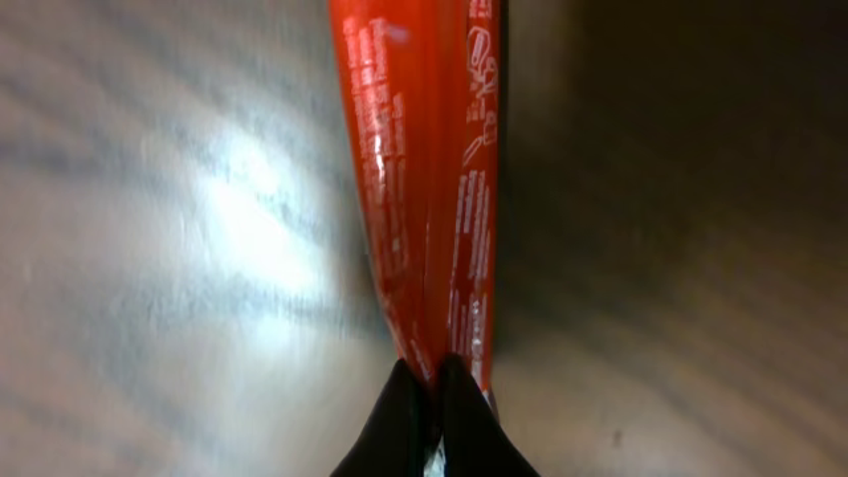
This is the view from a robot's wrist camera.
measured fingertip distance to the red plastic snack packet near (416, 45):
7.0 centimetres
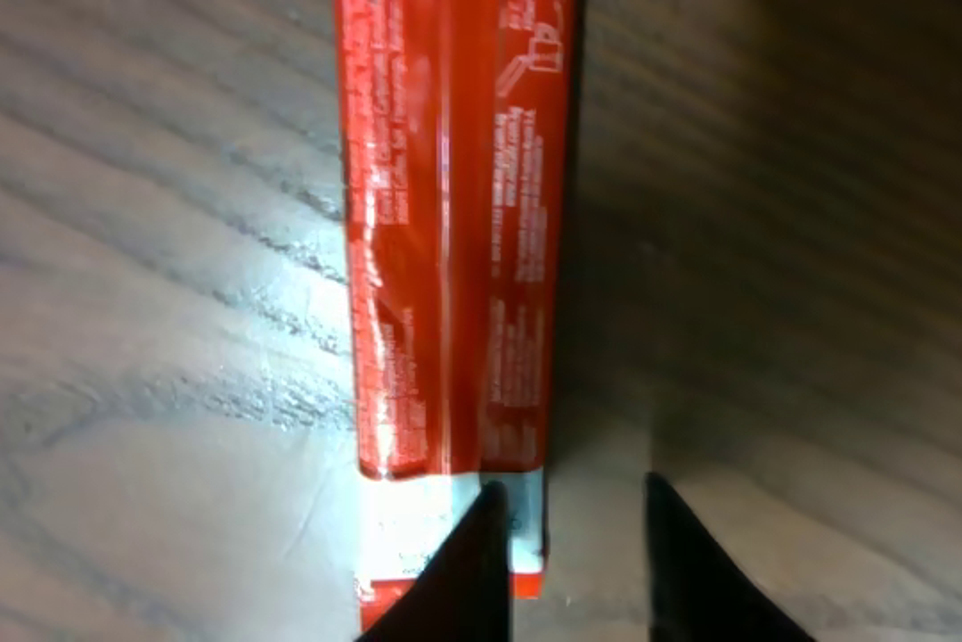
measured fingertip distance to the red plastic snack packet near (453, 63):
7.2 centimetres
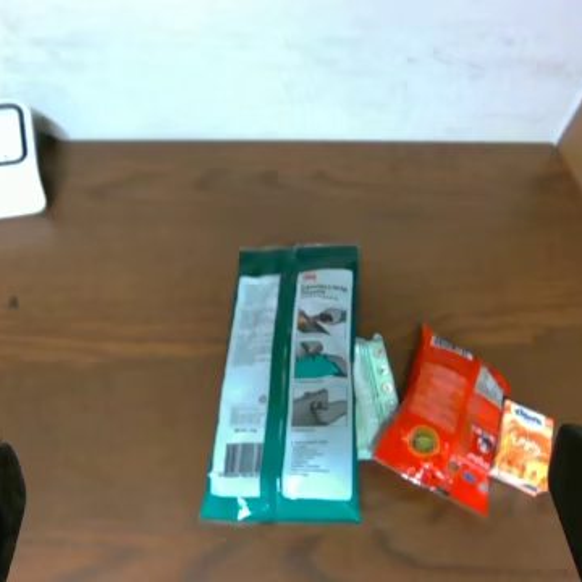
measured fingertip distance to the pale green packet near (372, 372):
45.0 centimetres
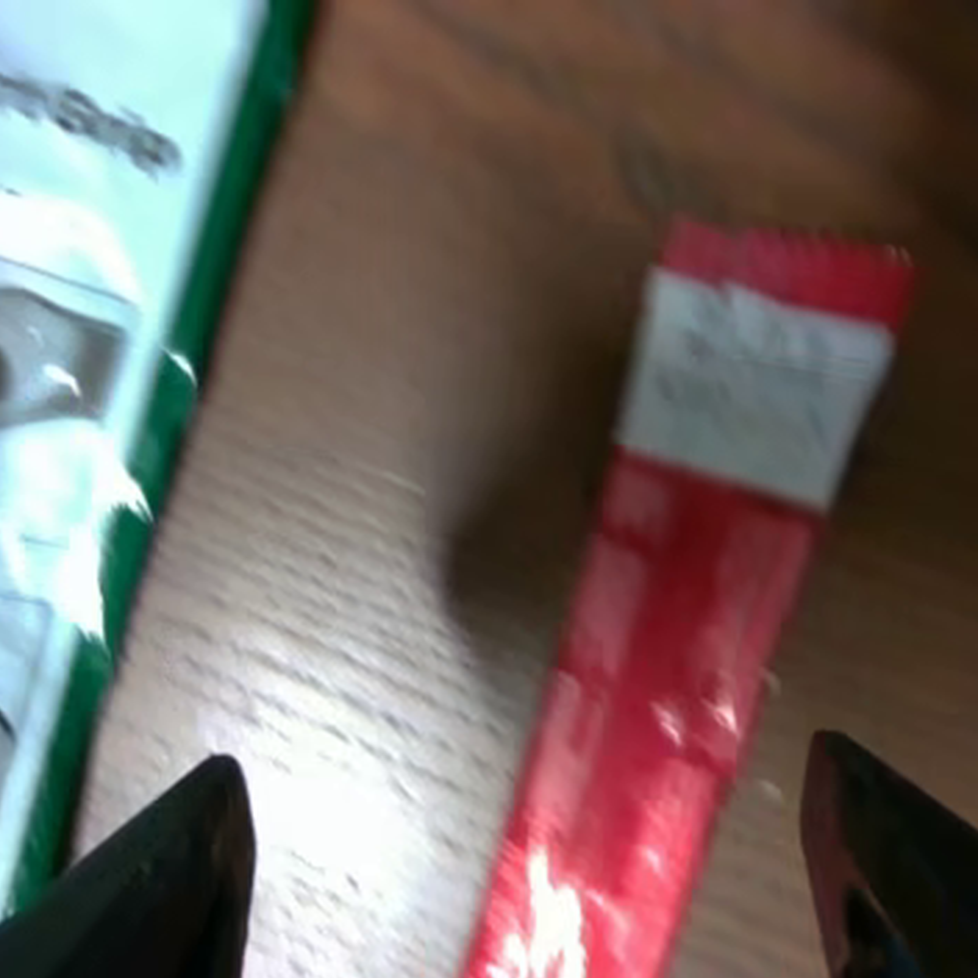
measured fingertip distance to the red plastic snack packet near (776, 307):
7.6 centimetres
